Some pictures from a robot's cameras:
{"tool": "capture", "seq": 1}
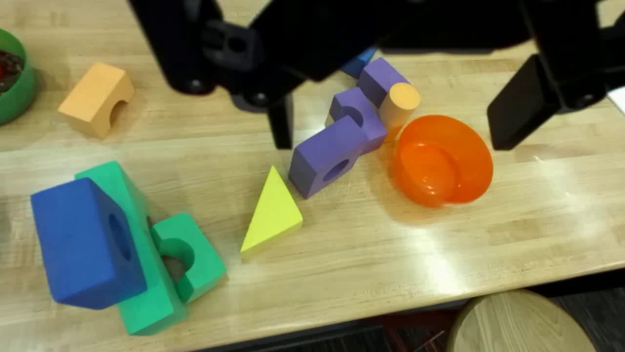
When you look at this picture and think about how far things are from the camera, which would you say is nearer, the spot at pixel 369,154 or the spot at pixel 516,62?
spot at pixel 369,154
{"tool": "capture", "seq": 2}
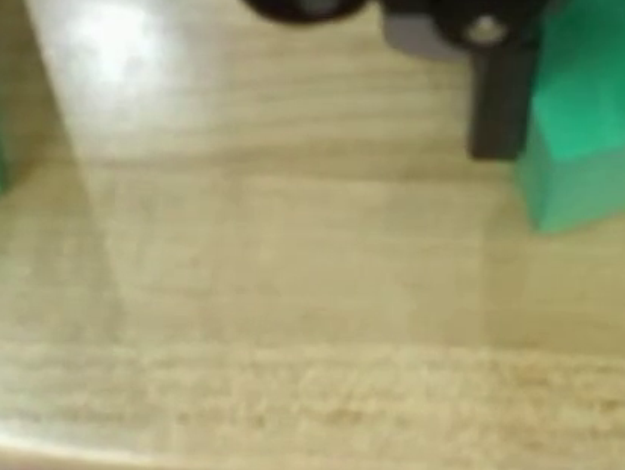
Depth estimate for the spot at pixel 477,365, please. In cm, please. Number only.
19.0
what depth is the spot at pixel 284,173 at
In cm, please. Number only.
20.3
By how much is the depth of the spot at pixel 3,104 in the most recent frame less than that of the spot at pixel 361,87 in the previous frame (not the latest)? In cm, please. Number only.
28.5
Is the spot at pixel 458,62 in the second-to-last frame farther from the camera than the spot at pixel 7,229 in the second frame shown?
Yes
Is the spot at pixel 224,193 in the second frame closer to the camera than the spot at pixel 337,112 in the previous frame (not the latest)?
Yes
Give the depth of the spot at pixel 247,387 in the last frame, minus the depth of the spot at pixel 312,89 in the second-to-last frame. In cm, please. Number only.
-35.2
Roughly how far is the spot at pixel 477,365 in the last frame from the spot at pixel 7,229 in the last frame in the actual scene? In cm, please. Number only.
8.8
